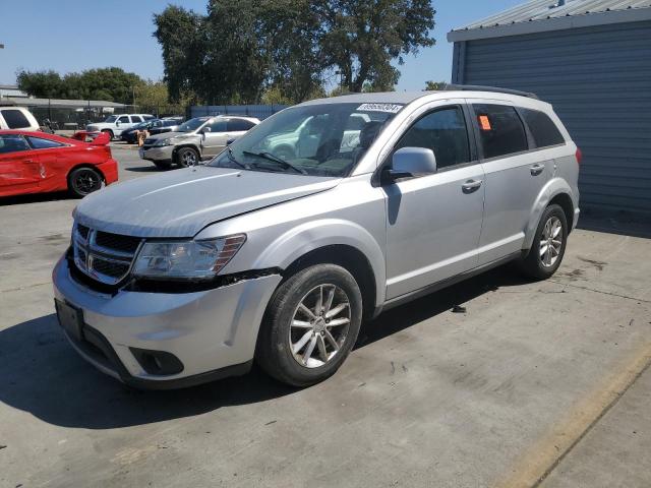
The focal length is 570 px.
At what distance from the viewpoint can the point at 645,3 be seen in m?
8.91

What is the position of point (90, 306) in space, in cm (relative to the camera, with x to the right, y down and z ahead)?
(-124, 33, 302)

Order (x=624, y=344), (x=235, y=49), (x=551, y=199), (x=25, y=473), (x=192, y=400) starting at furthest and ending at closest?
(x=235, y=49) > (x=551, y=199) > (x=624, y=344) > (x=192, y=400) > (x=25, y=473)

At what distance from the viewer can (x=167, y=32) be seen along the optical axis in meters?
44.6

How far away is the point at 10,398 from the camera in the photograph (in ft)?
11.1

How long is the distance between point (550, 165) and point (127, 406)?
412 centimetres

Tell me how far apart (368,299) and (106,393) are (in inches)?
67.9

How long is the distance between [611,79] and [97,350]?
9295mm

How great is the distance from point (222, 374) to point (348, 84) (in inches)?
1509

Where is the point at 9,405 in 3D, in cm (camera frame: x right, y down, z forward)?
(-183, 93, 330)

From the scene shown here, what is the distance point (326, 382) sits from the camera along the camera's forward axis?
11.6 feet

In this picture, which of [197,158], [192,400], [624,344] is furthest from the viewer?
[197,158]

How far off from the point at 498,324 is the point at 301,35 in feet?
124

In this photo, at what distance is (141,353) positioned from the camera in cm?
290

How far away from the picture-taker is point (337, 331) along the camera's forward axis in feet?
11.7

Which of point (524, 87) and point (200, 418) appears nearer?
point (200, 418)

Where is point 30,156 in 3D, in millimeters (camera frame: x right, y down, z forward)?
(-5452, -1623, 10531)

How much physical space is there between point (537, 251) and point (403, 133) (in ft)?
7.20

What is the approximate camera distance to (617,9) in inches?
353

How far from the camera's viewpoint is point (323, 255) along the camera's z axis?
3418 mm

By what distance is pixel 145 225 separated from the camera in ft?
9.89

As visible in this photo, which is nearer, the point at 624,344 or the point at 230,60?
the point at 624,344

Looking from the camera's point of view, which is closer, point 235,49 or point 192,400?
point 192,400
